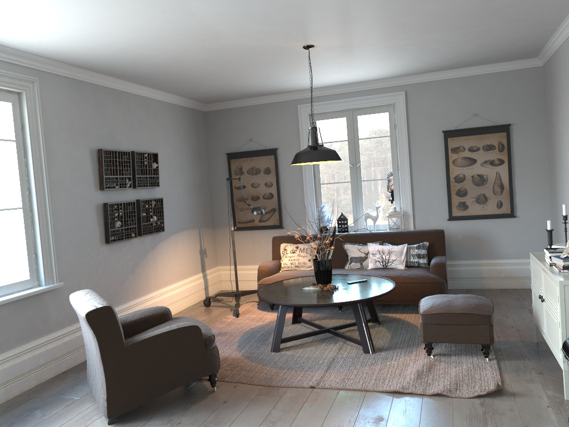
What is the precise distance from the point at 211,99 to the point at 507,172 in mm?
3950

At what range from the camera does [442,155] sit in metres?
6.25

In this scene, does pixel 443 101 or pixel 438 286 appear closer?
pixel 438 286

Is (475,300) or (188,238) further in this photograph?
(188,238)

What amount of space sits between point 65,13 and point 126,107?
219cm

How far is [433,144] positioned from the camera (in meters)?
6.27

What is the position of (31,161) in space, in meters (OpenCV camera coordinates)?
(-2.14, -0.41, 4.16)

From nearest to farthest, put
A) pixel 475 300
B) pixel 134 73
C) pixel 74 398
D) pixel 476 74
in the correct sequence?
pixel 74 398
pixel 475 300
pixel 134 73
pixel 476 74

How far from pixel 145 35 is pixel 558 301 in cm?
351

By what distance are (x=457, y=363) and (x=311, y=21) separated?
288 cm

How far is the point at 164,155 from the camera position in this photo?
615 centimetres

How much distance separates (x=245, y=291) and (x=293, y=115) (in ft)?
8.16

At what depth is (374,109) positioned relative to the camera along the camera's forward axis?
6.51 meters

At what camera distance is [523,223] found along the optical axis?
6.00m

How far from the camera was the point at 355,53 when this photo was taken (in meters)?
4.94

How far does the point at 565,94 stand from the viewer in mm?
4820

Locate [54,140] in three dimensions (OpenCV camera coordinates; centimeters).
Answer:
(-207, -62, 444)

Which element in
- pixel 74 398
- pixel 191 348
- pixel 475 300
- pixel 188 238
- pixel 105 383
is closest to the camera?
pixel 105 383

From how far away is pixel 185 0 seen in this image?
3.24 m

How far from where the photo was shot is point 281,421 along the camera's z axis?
3098mm

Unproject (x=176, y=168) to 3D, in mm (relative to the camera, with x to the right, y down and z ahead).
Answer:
(-1398, -547, 6408)

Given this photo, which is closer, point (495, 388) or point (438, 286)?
point (495, 388)

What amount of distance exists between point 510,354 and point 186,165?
450cm
